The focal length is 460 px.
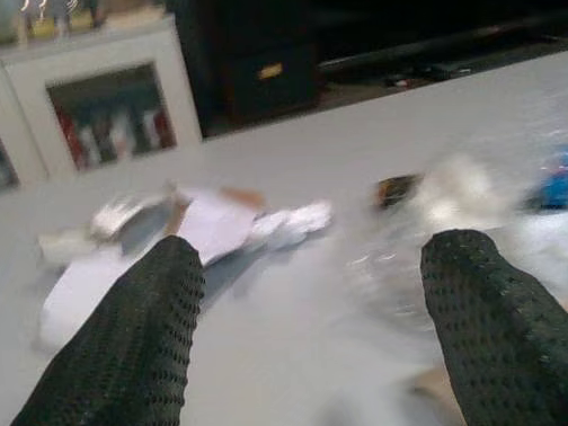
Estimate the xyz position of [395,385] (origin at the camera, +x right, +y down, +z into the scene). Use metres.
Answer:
(0.056, 0.088, 0.233)

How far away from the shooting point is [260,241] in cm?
36.0

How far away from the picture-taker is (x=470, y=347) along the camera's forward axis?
82mm

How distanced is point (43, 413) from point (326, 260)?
0.299m

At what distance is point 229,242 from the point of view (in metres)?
0.351

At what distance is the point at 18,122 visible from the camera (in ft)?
3.178

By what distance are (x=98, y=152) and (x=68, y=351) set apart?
1.137 m

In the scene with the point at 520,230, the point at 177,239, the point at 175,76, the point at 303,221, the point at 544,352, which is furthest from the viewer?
the point at 175,76

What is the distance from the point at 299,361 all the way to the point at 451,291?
183 mm

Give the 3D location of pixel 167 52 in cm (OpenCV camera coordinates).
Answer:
(-25.6, -35.0, 100.7)

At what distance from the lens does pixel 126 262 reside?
1.060 ft

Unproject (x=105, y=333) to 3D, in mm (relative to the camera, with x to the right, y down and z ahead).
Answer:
(-26, 18, 66)

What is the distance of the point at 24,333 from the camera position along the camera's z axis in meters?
0.326

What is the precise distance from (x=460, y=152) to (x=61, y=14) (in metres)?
1.191

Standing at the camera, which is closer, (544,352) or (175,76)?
(544,352)

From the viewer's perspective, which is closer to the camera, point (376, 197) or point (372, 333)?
point (372, 333)

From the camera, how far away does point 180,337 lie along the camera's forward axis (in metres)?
0.082

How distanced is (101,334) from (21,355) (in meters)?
0.291

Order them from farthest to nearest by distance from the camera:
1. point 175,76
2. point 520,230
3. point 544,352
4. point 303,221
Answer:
point 175,76 → point 303,221 → point 520,230 → point 544,352

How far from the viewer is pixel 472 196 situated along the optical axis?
26.8 cm

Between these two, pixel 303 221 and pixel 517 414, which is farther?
pixel 303 221

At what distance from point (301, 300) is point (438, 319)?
0.710ft

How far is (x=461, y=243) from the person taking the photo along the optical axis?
91 mm
